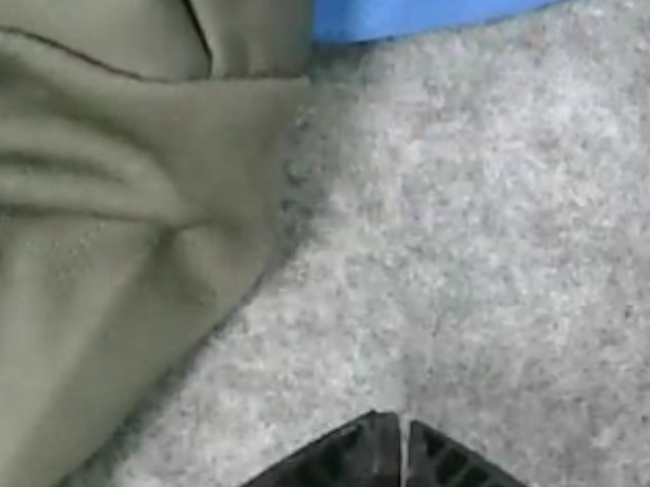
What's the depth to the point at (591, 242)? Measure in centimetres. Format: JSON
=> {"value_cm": 13.6}
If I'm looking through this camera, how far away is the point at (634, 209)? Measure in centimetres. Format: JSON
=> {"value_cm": 13.6}
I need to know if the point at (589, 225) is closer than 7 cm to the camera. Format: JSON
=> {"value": false}
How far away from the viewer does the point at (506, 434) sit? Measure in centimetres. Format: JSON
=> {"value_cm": 13.4}
